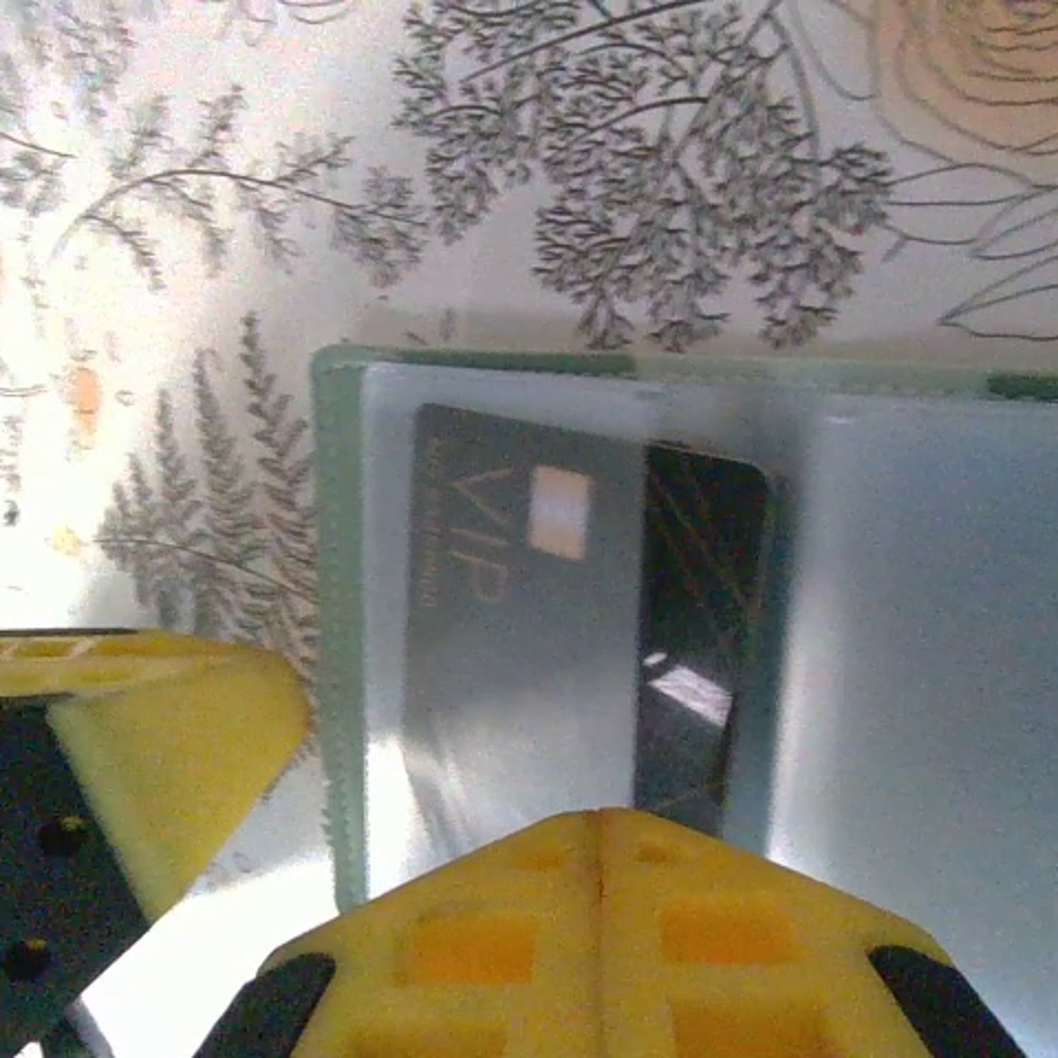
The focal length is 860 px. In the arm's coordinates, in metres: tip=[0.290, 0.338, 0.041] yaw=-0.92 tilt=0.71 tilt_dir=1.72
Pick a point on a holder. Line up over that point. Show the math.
Holder: pixel (342, 620)
Where the gripper would land: (686, 797)
Gap right in the image ≈ -0.077 m
Gap up in the image ≈ 0.012 m
Image right, in the arm's axes = (cos(yaw), sin(yaw)) = (cos(-0.92), sin(-0.92)) = (0.606, -0.796)
Image up, in the arm's axes = (-sin(yaw), cos(yaw)) = (0.796, 0.606)
Move = gap right × image right + gap up × image up = -0.077 × (0.606, -0.796) + 0.012 × (0.796, 0.606) = (-0.037, 0.069) m
Goal = tip + move = (0.290, 0.338) + (-0.037, 0.069) = (0.253, 0.407) m
Distance to move = √((-0.037)² + 0.069²) = 0.078 m
Already lined up (within 0.02 m)? 0.078 ≥ 0.02, so no
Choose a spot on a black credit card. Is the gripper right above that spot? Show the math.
Black credit card: pixel (702, 640)
Where the gripper would land: (686, 797)
Gap right in the image ≈ 0.003 m
Gap up in the image ≈ 0.022 m
Image right, in the arm's axes = (cos(yaw), sin(yaw)) = (cos(-0.92), sin(-0.92)) = (0.606, -0.796)
Image up, in the arm's axes = (-sin(yaw), cos(yaw)) = (0.796, 0.606)
Move = gap right × image right + gap up × image up = 0.003 × (0.606, -0.796) + 0.022 × (0.796, 0.606) = (0.019, 0.011) m
Goal = tip + move = (0.290, 0.338) + (0.019, 0.011) = (0.309, 0.349) m
Distance to move = √(0.019² + 0.011²) = 0.022 m
Lined up (within 0.02 m)? 0.022 ≥ 0.02, so no
